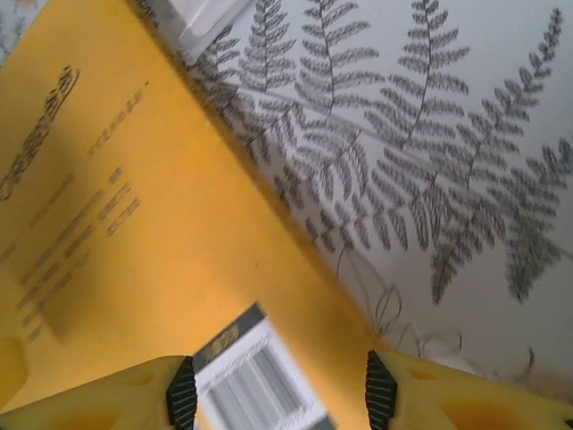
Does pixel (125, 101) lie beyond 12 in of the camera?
no

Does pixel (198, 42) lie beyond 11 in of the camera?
no

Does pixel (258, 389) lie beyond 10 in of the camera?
no

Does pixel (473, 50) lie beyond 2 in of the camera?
yes

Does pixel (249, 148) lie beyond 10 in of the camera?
no

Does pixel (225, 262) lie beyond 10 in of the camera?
no

